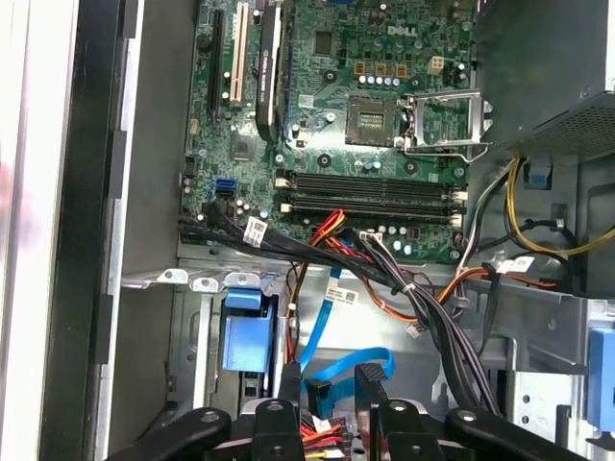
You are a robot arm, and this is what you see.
**Question:** I'd like the distance from the camera to pixel (62, 234). Measure in mm. Roughly is fine. Just the number.
**Answer:** 170

**Question:** Which is farther from the spot the photo was taken from, pixel (496, 362) or pixel (109, 139)?
**Answer:** pixel (496, 362)

**Question:** Which object, pixel (259, 267) or pixel (220, 378), has more distance to the camera?
**Answer:** pixel (259, 267)

**Question:** Depth estimate for pixel (383, 110), please. Measure in mm. Roughly is fine. Just the number.
**Answer:** 335

